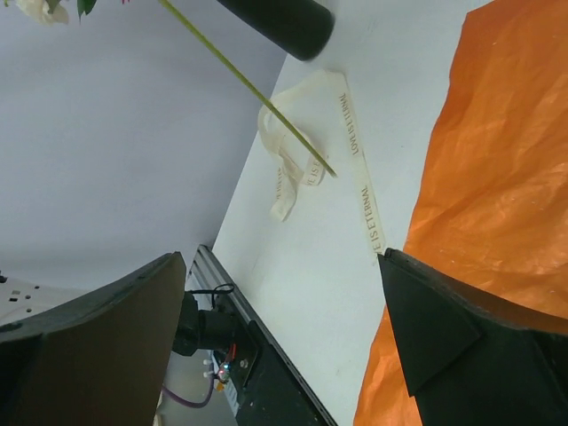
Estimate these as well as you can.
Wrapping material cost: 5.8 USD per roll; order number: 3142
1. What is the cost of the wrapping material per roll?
5.8 USD
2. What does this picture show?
Two dark gripper fingers are over a white surface with a crinkled orange sheet, a pale strip with printed letters, a green stem and a dark cylindrical object.
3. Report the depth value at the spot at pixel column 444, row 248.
31.7 cm
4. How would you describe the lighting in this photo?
The lighting is soft and fairly even, with no harsh glare on the work surface.
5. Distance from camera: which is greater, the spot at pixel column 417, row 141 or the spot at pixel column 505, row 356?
the spot at pixel column 417, row 141
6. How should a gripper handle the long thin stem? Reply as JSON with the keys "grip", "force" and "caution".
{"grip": "pinch it across its thickness", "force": "light", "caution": "avoid crushing or bending it"}
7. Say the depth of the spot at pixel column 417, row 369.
10.9 cm
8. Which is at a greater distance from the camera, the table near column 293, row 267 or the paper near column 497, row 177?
the table
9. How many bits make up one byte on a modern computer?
Eight bits
